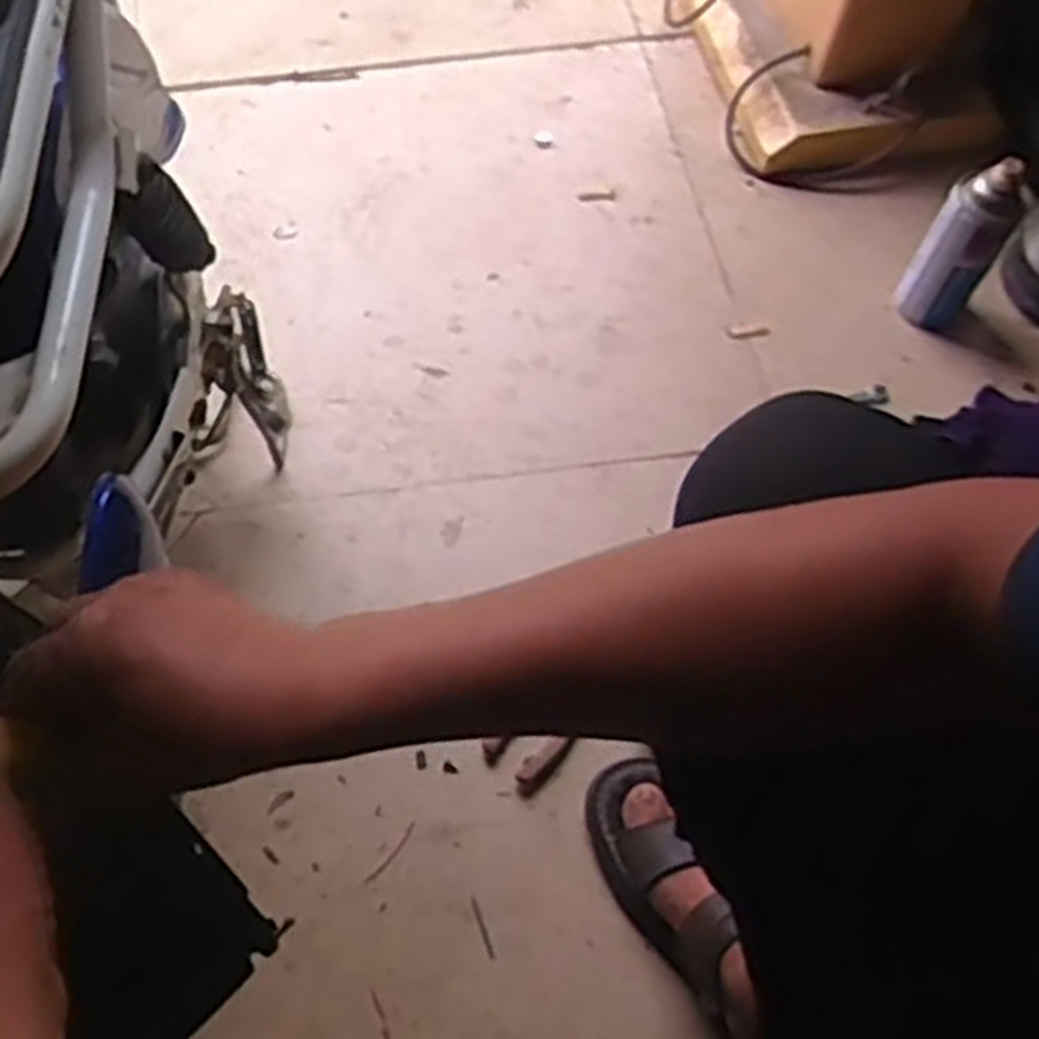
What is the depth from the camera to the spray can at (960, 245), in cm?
104.3
